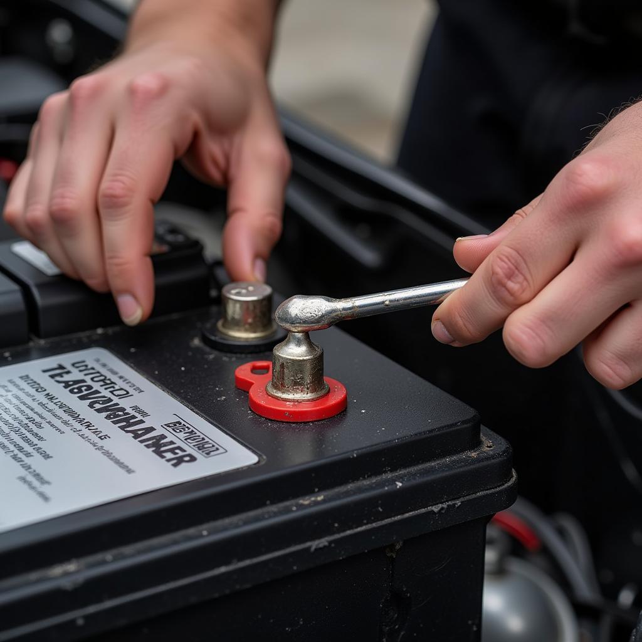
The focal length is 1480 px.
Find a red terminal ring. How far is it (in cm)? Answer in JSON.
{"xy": [282, 407], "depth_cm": 61.2}
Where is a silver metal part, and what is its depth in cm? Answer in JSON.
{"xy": [357, 305], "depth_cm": 61.5}
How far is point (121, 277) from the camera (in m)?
0.689
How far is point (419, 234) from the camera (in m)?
0.866
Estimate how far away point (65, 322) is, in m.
0.694
